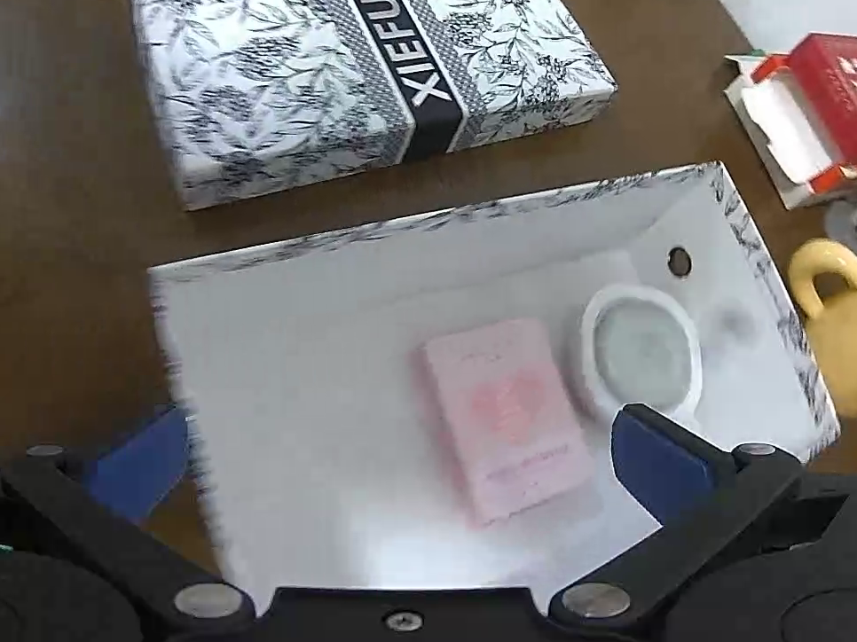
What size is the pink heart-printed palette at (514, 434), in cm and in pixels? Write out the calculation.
True size ~ 9.2 cm
Endpoints: (477, 327), (539, 504)
Size in the image = sqrt((539 - 477)**2 + (504 - 327)**2) = 188 px
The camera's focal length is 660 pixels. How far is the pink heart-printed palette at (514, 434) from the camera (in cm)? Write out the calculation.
Distance from the camera = focal length * true size / size in the image = 660 * 9.2 / 188 = 32.3 cm
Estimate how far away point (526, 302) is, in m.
0.35
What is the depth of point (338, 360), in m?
0.31
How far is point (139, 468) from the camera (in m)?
0.11
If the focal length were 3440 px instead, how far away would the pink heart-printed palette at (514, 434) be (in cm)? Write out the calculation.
Distance from the camera = focal length * true size / size in the image = 3440 * 9.2 / 188 = 168.3 cm
